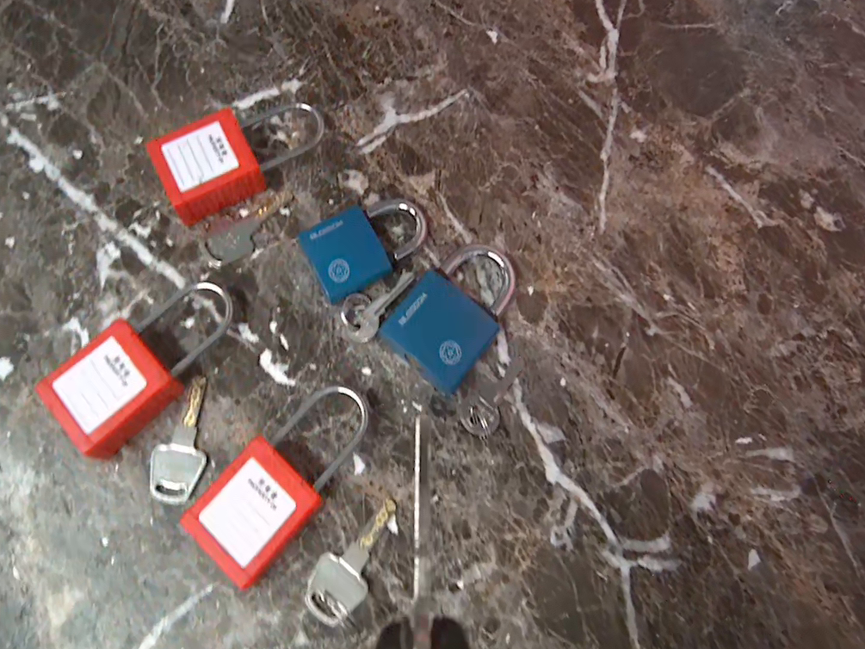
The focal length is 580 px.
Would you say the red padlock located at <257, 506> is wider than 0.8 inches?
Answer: yes
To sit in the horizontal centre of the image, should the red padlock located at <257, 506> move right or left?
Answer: right
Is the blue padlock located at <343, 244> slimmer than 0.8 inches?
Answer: no
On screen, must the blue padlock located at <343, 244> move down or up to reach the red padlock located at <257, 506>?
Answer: down
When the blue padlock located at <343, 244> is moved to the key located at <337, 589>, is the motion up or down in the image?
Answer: down
